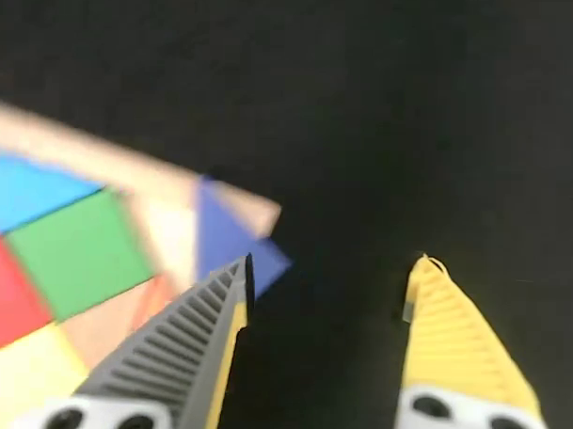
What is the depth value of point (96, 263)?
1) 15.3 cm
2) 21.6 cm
1) 15.3 cm

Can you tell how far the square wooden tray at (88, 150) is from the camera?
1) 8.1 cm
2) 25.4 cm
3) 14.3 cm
3) 14.3 cm

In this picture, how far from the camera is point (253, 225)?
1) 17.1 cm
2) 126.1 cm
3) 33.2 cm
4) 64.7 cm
1) 17.1 cm

